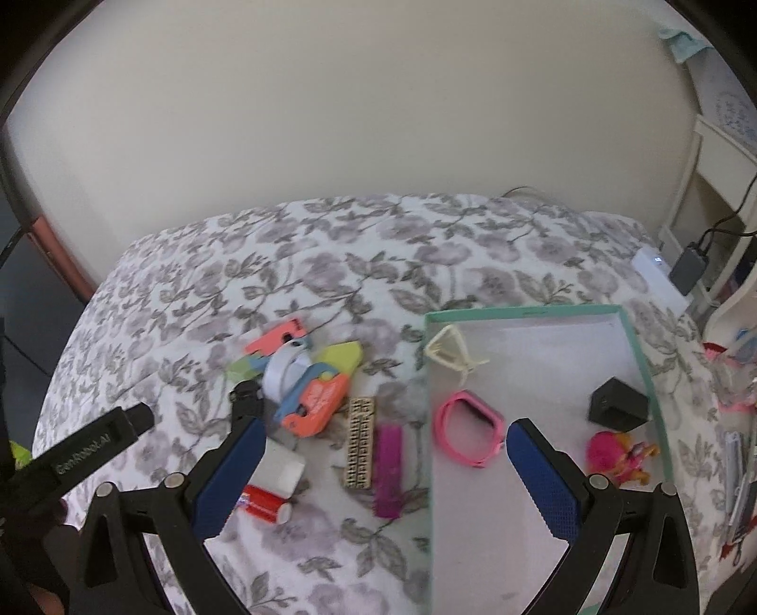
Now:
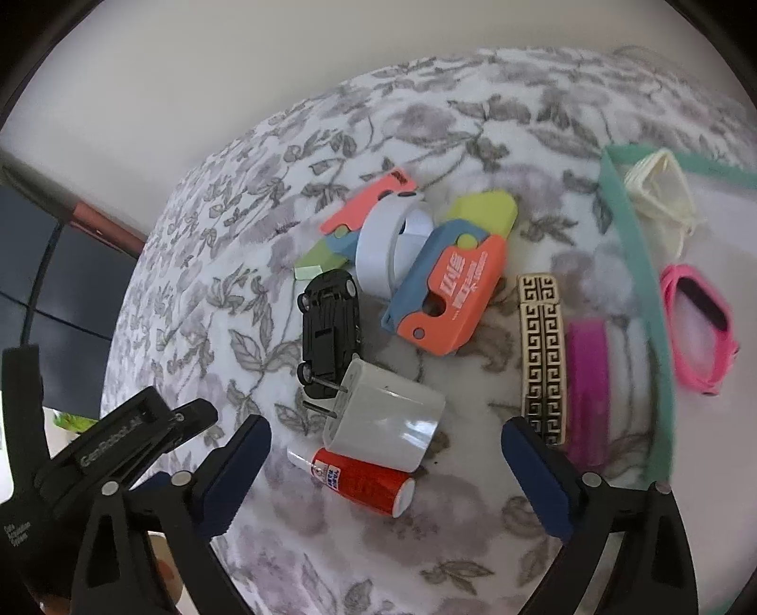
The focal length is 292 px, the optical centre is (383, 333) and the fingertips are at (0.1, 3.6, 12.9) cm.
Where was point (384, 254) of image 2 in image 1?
[278, 381]
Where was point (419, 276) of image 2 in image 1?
[296, 394]
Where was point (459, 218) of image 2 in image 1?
[323, 361]
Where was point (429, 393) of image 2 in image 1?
[297, 456]
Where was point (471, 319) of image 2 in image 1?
[323, 419]
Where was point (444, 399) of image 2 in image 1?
[305, 461]
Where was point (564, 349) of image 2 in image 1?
[372, 439]
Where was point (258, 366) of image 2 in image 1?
[197, 431]
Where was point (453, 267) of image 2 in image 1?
[315, 391]
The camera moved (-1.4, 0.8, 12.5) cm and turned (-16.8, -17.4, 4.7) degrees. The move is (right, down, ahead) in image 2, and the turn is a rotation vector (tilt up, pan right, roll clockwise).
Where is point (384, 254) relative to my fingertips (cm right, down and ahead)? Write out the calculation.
Match in image 1: (278, 381)
Lens distortion: too large to triangulate
Estimated depth: about 13.2 cm
Right of the camera = (x - centre x) * depth / focal length = (384 - 383) * 13.2 / 292 = 0.0 cm
Down from the camera = (y - centre y) * depth / focal length = (254 - 333) * 13.2 / 292 = -3.6 cm
From the fingertips = (right, down, depth) - fingertips = (0.0, -3.6, 13.2) - (0.1, 3.6, 12.9) = (-0.1, -7.2, 0.3) cm
Would the fingertips close on that exact spot? no
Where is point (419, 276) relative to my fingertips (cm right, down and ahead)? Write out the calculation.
Match in image 1: (296, 394)
Lens distortion: too large to triangulate
Estimated depth: about 13.8 cm
Right of the camera = (x - centre x) * depth / focal length = (419 - 383) * 13.8 / 292 = 1.7 cm
Down from the camera = (y - centre y) * depth / focal length = (276 - 333) * 13.8 / 292 = -2.7 cm
From the fingertips = (right, down, depth) - fingertips = (1.7, -2.7, 13.8) - (0.1, 3.6, 12.9) = (1.6, -6.3, 0.9) cm
Would the fingertips close on that exact spot? no
